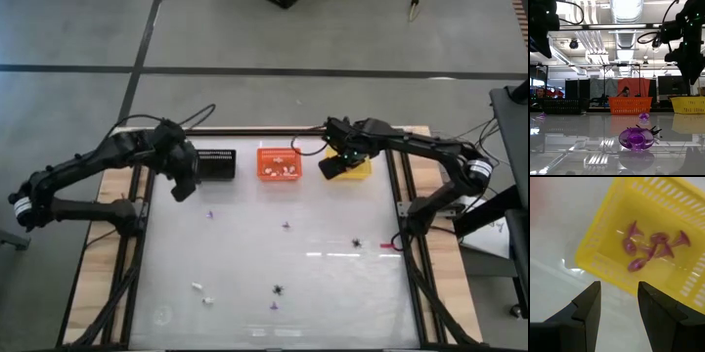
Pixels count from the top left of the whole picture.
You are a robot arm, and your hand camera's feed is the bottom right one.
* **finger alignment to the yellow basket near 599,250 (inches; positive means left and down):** +0.9, -0.1
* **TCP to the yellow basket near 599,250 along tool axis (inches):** 3.8
